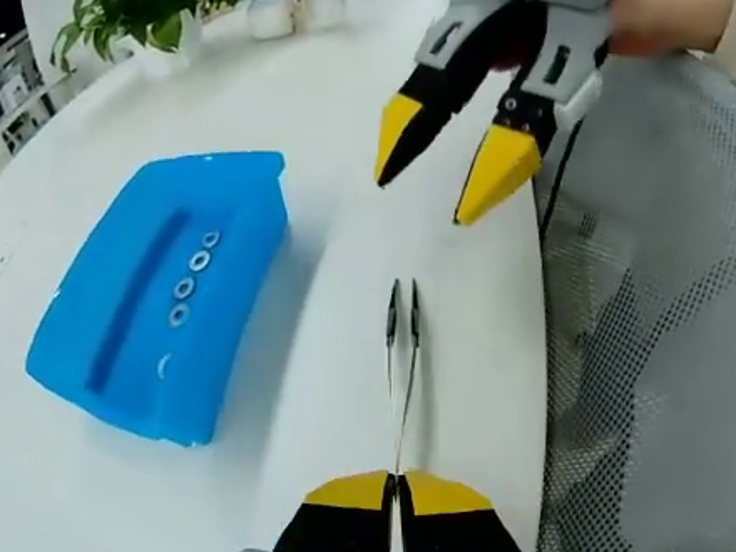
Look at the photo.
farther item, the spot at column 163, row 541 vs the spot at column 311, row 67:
the spot at column 311, row 67
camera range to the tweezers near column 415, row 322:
18 centimeters
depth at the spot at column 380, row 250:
22 centimeters
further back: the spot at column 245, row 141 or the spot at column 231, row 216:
the spot at column 245, row 141
